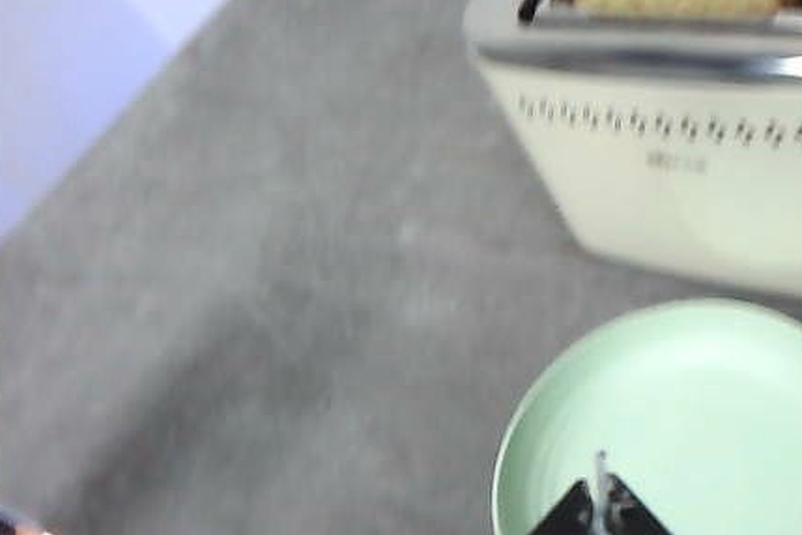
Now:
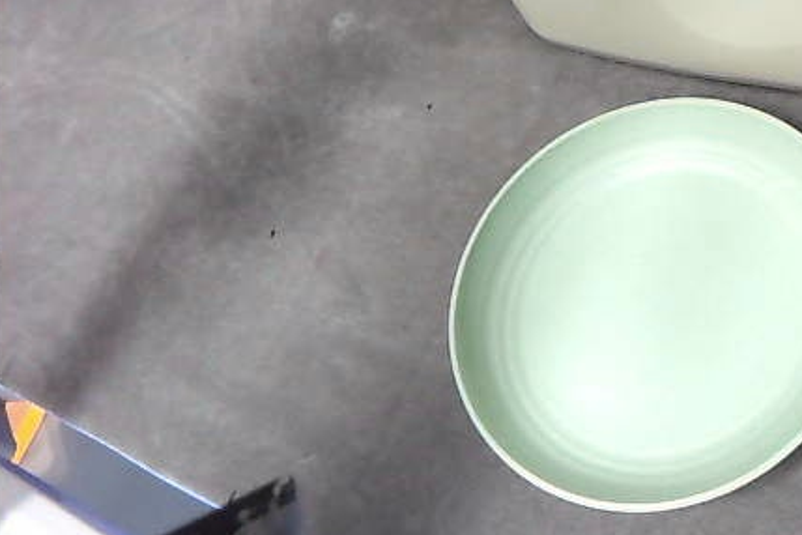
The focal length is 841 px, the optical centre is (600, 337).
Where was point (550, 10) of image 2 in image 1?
[600, 226]
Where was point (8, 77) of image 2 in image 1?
[94, 259]
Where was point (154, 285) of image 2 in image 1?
[209, 448]
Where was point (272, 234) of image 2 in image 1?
[327, 405]
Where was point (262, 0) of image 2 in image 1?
[340, 209]
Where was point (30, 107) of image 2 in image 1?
[112, 286]
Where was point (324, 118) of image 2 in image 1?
[386, 307]
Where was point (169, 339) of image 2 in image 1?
[217, 499]
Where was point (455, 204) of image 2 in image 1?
[501, 385]
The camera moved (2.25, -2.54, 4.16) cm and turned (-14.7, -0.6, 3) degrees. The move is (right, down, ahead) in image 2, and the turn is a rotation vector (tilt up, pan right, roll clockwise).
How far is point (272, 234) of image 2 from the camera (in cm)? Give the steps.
In image 1: (327, 405)
Lens distortion: small
With the camera's turn undone = (327, 405) rotated by (14.7, 0.6, -3) degrees = (332, 202)
Shift in x = 332 - 272 = 60 px
Pixels from centre = 332 - 600 = -268 px
Depth = (focal length * move right - pixels from centre * move ahead) / shift = (841 * 2.25 - (-268) * 4.16) / 60 = (1892.25 - (-1114.88)) / 60 = 3007.13 / 60 = 50.1 cm
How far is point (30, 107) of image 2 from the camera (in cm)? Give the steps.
In image 1: (112, 286)
Lens distortion: small
With the camera's turn undone = (112, 286) rotated by (14.7, 0.6, -3) degrees = (94, 89)
Shift in x = 94 - 30 = 64 px
Pixels from centre = 94 - 600 = -506 px
Depth = (focal length * move right - pixels from centre * move ahead) / shift = (841 * 2.25 - (-506) * 4.16) / 64 = (1892.25 - (-2104.96)) / 64 = 3997.21 / 64 = 62.5 cm
